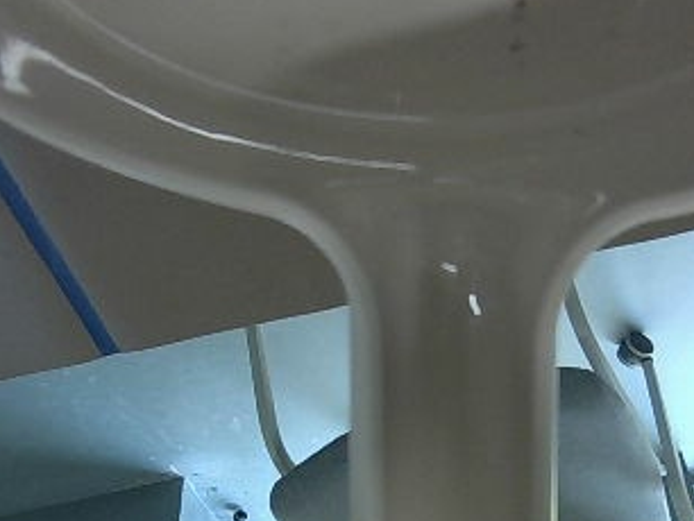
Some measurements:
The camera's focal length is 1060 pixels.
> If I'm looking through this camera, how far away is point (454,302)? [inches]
6.3
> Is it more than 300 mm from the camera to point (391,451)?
No.
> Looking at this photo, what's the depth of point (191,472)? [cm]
189.8
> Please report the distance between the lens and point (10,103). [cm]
16.1
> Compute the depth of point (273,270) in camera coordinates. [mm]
537
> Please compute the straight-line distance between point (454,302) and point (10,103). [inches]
2.8
